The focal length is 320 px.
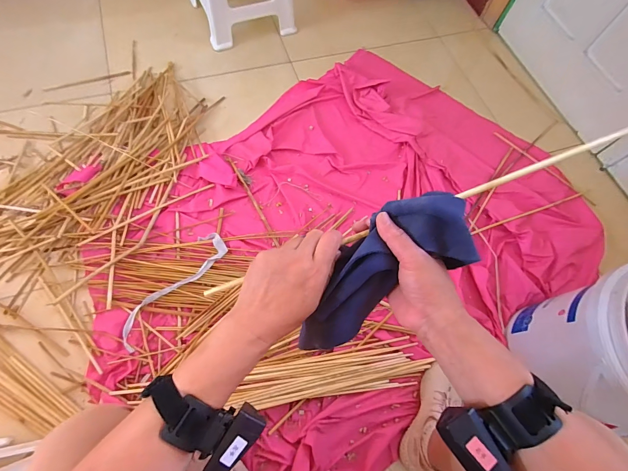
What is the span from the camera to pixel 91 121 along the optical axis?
0.942 meters

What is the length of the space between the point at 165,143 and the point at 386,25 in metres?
0.986

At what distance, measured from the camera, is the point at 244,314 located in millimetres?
304

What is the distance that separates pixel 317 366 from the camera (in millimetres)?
712

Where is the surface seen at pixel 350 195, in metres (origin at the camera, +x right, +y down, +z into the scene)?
(0.103, -0.114, 0.909)

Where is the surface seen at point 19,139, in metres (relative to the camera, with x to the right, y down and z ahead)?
(-0.838, -0.273, 0.905)

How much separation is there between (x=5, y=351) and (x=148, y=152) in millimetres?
567

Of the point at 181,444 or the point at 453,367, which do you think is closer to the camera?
the point at 181,444

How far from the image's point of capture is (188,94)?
39.55 inches

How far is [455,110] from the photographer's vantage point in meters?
1.061

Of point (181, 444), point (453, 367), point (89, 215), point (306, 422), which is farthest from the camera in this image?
point (89, 215)

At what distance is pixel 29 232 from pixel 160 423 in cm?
79.0

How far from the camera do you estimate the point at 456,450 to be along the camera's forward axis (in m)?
0.265

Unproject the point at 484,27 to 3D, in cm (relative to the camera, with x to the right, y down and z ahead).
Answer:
(66.3, -80.7, 123.7)

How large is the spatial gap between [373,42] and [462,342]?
1.224 metres

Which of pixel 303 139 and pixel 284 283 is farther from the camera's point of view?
pixel 303 139

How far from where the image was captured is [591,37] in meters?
0.949

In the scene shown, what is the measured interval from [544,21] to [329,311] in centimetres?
131.4

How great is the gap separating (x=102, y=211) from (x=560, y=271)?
1.184m

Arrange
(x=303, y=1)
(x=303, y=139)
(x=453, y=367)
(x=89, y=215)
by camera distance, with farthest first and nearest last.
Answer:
1. (x=303, y=1)
2. (x=303, y=139)
3. (x=89, y=215)
4. (x=453, y=367)

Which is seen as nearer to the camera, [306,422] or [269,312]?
[269,312]

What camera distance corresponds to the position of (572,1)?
0.976 m

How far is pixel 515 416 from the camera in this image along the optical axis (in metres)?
0.260
